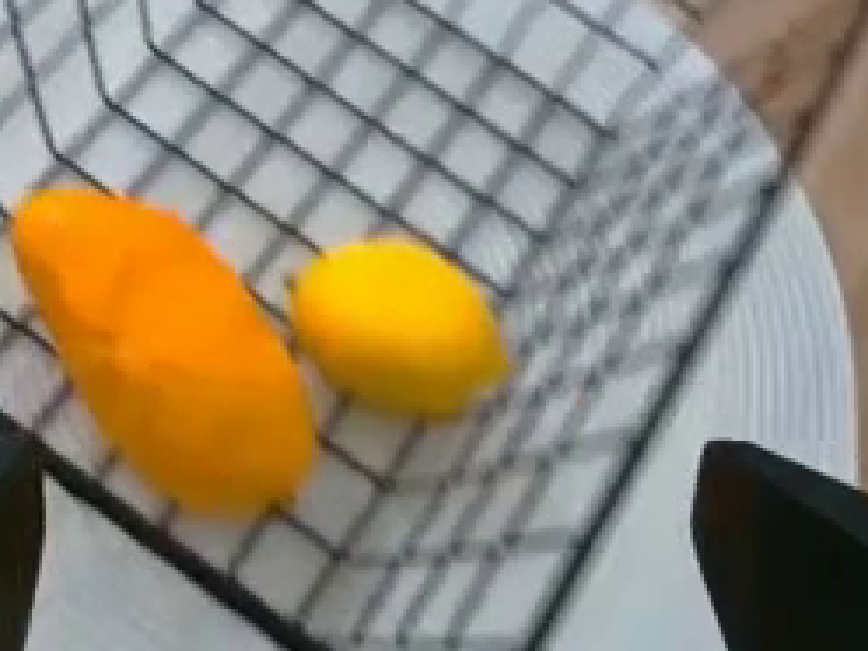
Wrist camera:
A grasp on the yellow lemon at pixel x=397, y=323 requires a jaw opening of about 0.054 m.
The maximum extent of the orange mango at pixel x=169, y=341 is roughly 0.116 m.
In the real scene, the yellow lemon at pixel x=397, y=323 and the orange mango at pixel x=169, y=341 are separated by 0.070 m, point to point.
In this image, the depth of the yellow lemon at pixel x=397, y=323 is roughly 0.340 m.
The real-world width of the orange mango at pixel x=169, y=341 is close to 0.058 m.
